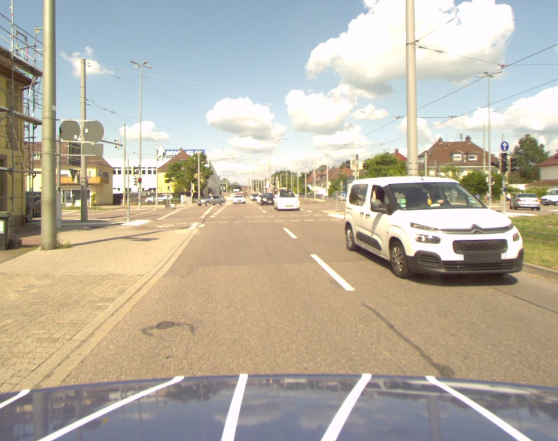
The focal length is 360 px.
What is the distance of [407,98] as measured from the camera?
12478 mm

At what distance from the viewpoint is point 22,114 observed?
1382cm

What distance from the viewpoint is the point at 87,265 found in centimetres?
778

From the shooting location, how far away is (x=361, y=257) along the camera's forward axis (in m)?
8.93

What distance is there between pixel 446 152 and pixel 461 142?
15.2 ft

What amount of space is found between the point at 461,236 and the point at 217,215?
20.2 metres

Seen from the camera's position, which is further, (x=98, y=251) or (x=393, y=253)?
(x=98, y=251)

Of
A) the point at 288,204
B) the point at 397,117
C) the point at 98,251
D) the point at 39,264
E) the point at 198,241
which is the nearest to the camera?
the point at 39,264

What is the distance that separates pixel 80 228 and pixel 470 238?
602 inches

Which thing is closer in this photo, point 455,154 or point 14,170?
point 14,170

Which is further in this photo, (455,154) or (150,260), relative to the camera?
(455,154)

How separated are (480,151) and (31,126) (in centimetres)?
7136

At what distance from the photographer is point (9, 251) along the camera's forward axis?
8519 millimetres

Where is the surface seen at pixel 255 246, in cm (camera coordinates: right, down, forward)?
(-75, 74, 1087)

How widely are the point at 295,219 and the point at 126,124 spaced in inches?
1636

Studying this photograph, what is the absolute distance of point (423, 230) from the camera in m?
6.33

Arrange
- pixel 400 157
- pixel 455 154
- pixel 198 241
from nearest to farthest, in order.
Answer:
pixel 198 241, pixel 455 154, pixel 400 157

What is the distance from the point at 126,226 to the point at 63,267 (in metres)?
10.7

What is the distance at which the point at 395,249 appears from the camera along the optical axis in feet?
21.3

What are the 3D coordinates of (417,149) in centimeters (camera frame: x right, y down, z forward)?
(456, -240, 1255)

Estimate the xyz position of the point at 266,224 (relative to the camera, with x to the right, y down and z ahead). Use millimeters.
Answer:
(-660, 167, 16907)

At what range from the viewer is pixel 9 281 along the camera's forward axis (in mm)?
6261

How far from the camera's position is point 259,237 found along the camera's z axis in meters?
12.6
